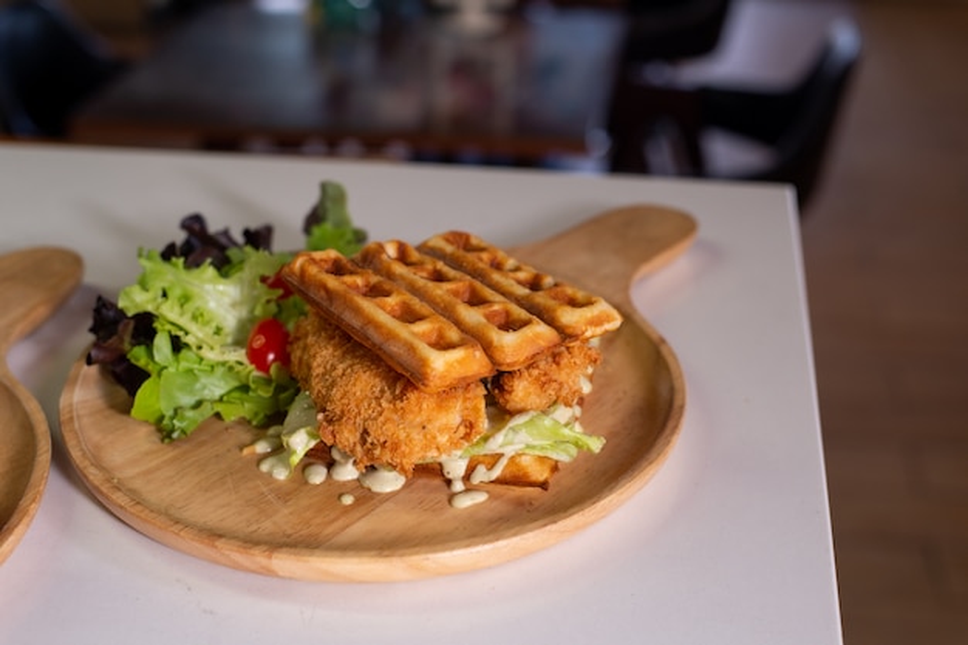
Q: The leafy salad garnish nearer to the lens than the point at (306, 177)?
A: yes
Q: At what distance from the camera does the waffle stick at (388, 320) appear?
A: 68.1 cm.
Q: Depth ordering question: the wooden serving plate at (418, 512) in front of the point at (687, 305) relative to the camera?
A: yes
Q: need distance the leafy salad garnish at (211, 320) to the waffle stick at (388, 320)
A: approx 10.6 cm
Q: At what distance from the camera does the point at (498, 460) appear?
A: The point at (498, 460) sits about 68.6 cm away.
